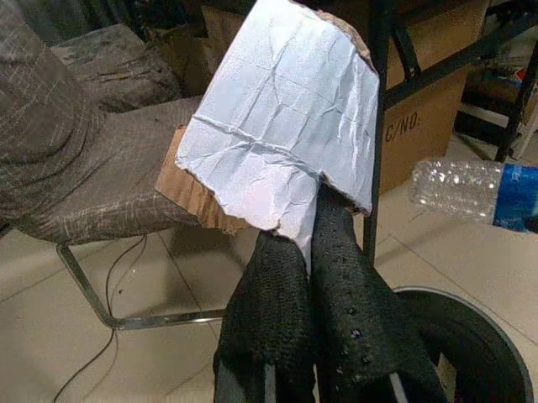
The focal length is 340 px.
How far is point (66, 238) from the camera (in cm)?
59.0
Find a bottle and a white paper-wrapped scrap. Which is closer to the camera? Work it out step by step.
Bottle: at (486, 192), depth ≈ 25.5 cm
White paper-wrapped scrap: at (282, 121), depth ≈ 9.3 cm
Comparison: 9.3 < 25.5
Closer: white paper-wrapped scrap
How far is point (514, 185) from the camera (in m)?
0.243
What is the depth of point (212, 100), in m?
0.092
